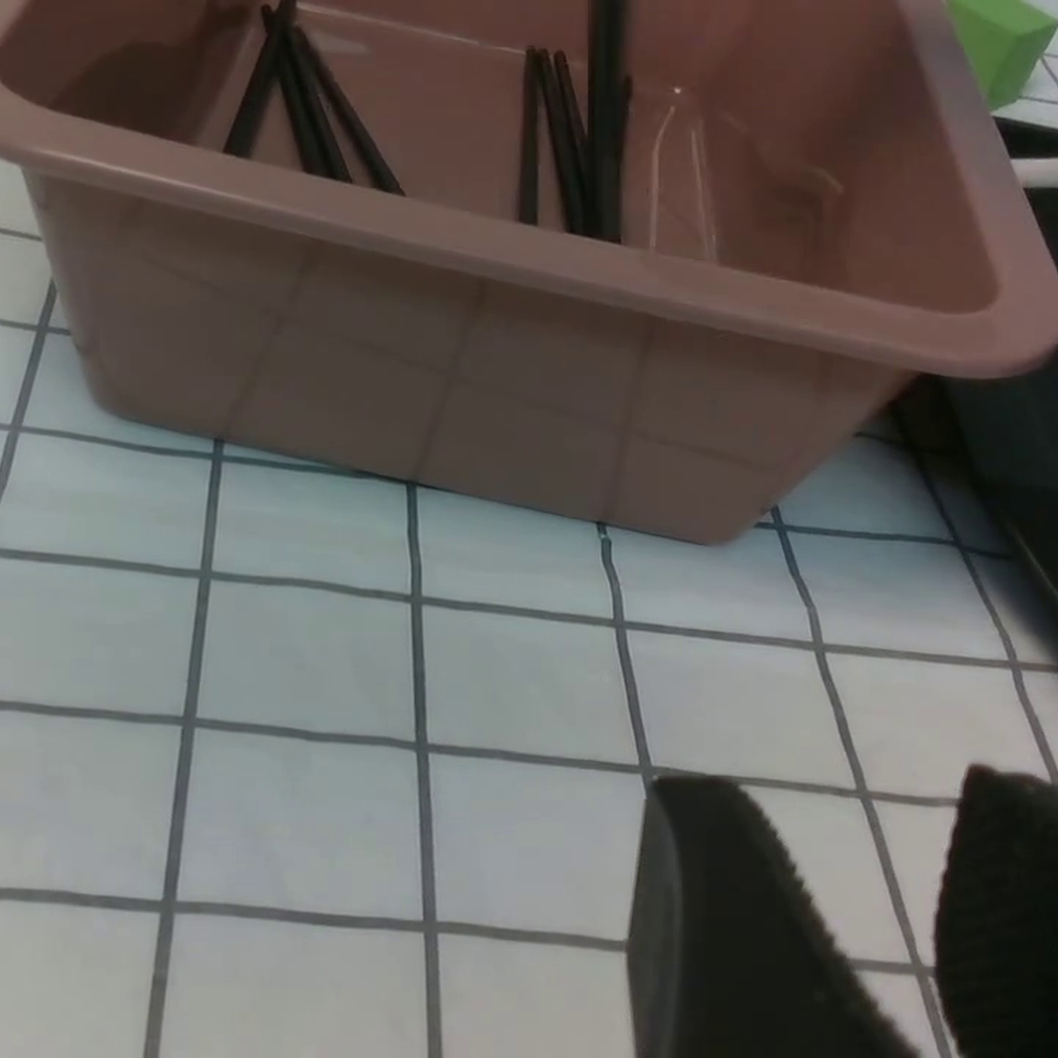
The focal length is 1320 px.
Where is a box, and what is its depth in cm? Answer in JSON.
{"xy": [506, 384], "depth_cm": 30.2}
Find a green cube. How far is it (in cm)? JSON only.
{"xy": [1002, 46], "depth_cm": 51.7}
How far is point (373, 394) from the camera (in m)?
0.315
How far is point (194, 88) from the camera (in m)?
0.424
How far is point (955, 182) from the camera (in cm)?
30.7
